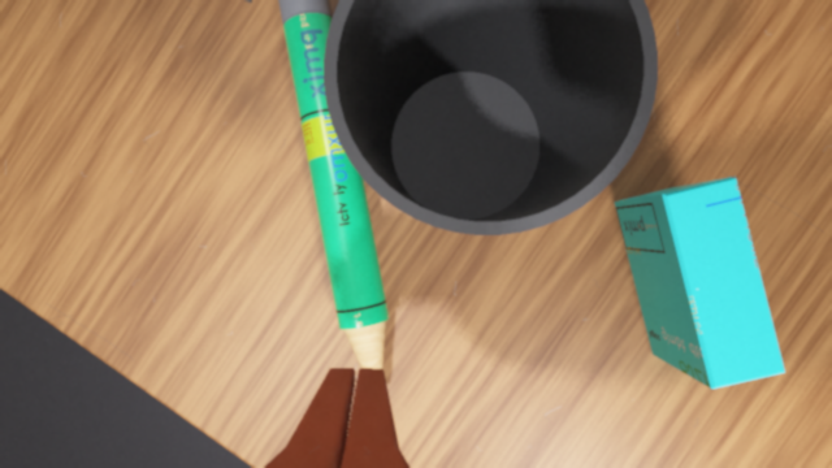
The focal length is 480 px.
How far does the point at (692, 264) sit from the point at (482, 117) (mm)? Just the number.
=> 79
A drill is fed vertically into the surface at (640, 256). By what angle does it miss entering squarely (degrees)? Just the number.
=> 90
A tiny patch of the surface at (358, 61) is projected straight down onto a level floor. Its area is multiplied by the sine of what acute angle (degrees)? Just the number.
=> 1
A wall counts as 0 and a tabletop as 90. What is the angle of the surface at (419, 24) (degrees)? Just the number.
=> 2
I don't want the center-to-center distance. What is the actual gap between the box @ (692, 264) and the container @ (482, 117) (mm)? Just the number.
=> 27
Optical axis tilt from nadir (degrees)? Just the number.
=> 3
